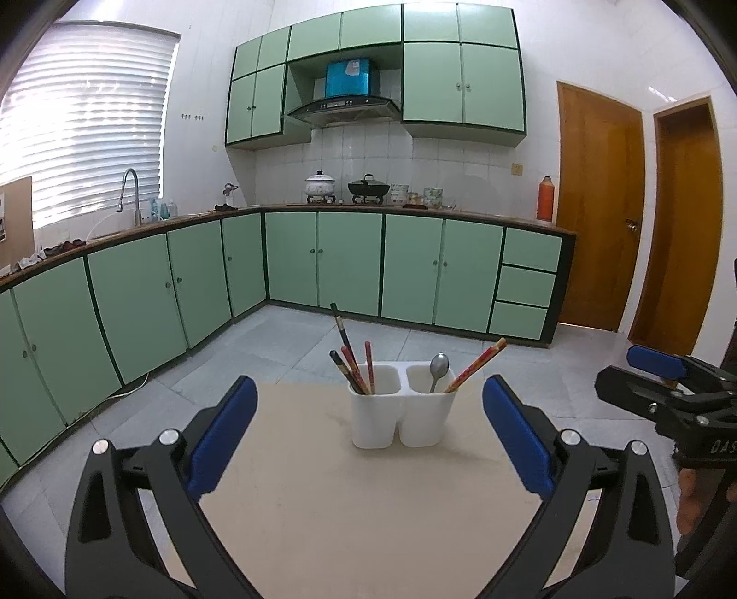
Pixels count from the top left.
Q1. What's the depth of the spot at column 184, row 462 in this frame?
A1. 6.3 cm

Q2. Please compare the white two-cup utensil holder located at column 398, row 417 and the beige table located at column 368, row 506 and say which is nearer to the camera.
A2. the beige table

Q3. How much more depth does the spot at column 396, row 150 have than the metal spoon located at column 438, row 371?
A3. 161.3 cm

